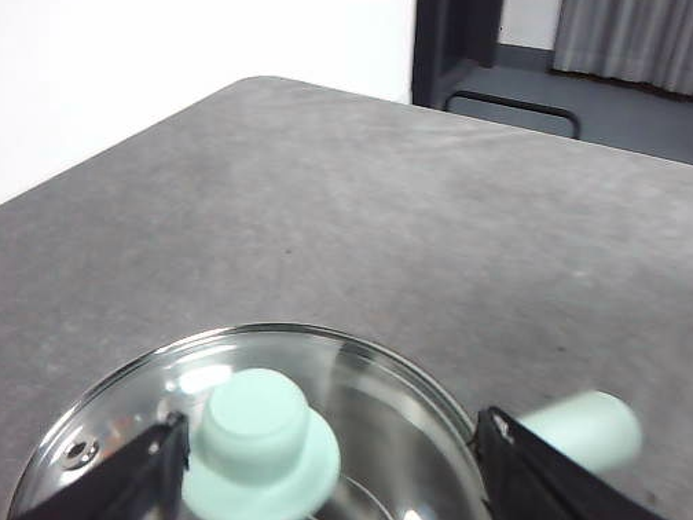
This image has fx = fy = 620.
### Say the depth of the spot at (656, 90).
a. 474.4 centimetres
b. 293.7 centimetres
b

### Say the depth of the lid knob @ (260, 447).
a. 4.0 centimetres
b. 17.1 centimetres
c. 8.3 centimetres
b

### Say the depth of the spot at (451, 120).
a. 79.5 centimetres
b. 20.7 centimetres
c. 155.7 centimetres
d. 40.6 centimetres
a

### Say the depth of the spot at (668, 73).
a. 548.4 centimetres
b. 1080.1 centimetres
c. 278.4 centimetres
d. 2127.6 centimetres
c

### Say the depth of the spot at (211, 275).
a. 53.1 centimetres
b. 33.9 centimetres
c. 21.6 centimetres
a

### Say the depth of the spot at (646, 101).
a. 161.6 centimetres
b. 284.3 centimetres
b

